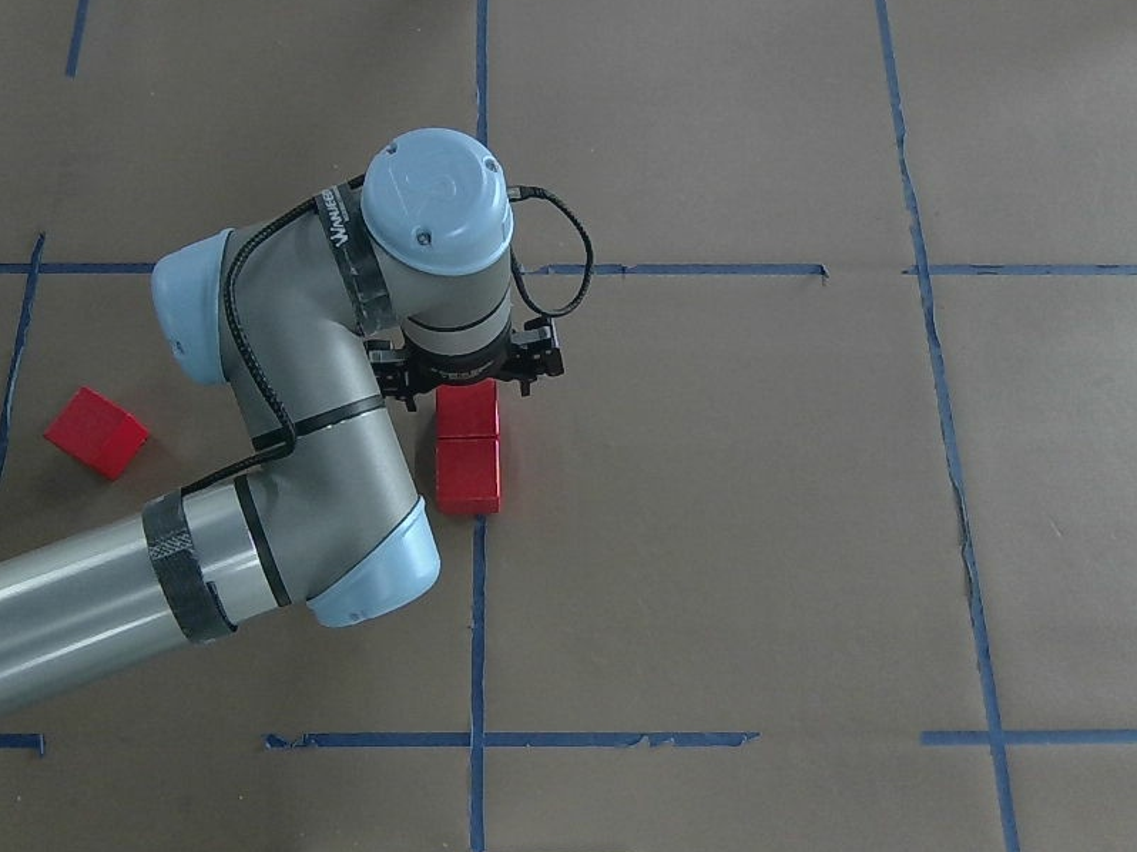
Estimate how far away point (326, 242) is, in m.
0.520
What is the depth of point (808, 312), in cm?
88.9
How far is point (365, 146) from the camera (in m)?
0.945
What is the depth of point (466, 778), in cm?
74.6
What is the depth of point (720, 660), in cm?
78.3
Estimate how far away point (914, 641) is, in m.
0.786
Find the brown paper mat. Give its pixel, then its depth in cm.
(969, 459), 83.5 cm
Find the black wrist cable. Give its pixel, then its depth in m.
(515, 193), 0.928 m
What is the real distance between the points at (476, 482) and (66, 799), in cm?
38.3
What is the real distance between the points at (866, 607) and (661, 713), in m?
0.186
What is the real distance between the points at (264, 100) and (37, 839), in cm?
66.2
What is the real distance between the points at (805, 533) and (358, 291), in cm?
46.9
